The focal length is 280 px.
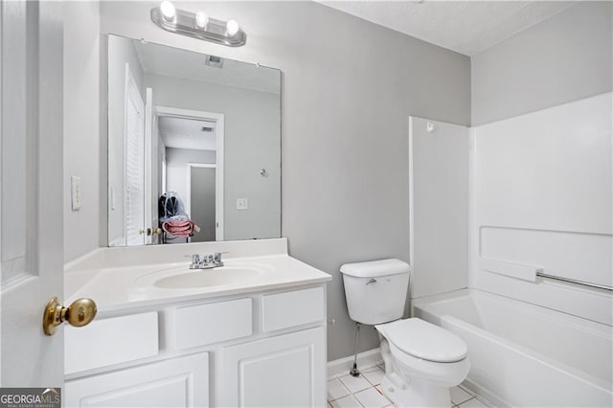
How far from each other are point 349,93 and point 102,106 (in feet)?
4.53

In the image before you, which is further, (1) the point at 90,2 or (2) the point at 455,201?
(2) the point at 455,201

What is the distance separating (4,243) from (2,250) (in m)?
0.01

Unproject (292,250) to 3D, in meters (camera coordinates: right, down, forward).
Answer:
(-0.08, 0.28, 1.71)

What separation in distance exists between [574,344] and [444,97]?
187cm

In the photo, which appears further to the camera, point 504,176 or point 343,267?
point 504,176

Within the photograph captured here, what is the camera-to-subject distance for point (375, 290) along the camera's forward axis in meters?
1.74

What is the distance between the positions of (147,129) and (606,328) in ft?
9.19

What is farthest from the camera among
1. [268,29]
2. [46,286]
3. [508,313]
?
[508,313]

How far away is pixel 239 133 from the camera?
1.61 metres

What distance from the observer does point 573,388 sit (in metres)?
1.30

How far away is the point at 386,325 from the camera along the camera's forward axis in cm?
168

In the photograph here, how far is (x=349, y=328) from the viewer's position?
1.88 m

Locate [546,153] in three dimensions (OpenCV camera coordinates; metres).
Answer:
(1.64, -0.34, 1.94)

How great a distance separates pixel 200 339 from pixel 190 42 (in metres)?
1.42

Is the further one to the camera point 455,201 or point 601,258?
point 455,201

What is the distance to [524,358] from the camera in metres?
1.46

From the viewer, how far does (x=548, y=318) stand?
188cm

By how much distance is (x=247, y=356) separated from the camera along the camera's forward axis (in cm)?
107

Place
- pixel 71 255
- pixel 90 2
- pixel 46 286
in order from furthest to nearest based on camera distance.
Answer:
pixel 90 2 → pixel 71 255 → pixel 46 286

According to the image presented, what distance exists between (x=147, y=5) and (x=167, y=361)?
160 centimetres

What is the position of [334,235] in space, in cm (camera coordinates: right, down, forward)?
(18, 20, 183)

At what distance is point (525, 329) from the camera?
198 cm
